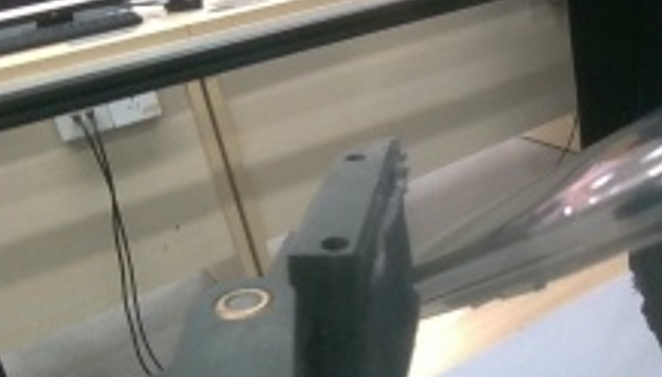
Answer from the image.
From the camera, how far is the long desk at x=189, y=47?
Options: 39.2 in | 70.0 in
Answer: 39.2 in
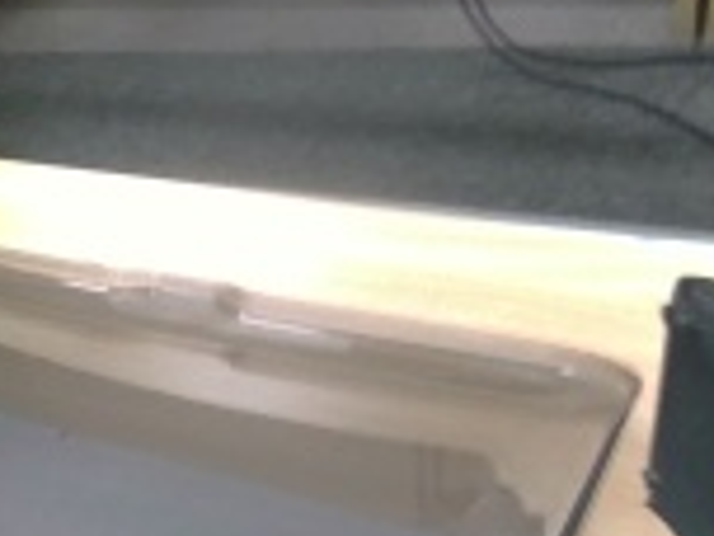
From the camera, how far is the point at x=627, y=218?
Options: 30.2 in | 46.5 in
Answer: 46.5 in
